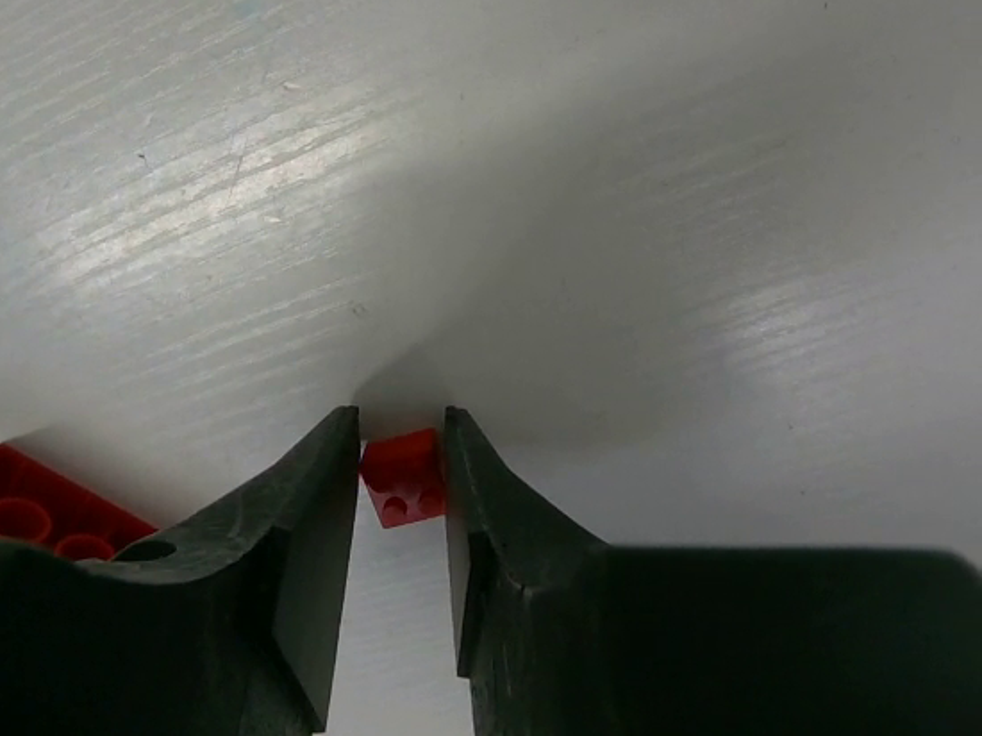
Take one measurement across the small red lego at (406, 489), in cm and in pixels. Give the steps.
Real span ≈ 1.8 cm
Edges: (395, 438), (413, 520)
Apparent span = √((413 - 395)² + (520 - 438)²) = 84 px
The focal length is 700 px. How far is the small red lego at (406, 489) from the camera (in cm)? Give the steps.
Depth = focal length · real span / apparent span = 700 · 1.8 / 84 = 15.0 cm
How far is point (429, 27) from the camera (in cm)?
12.4
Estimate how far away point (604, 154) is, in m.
0.129
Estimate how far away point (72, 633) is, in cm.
4.1
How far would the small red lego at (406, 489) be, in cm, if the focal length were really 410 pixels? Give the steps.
Depth = focal length · real span / apparent span = 410 · 1.8 / 84 = 8.8 cm
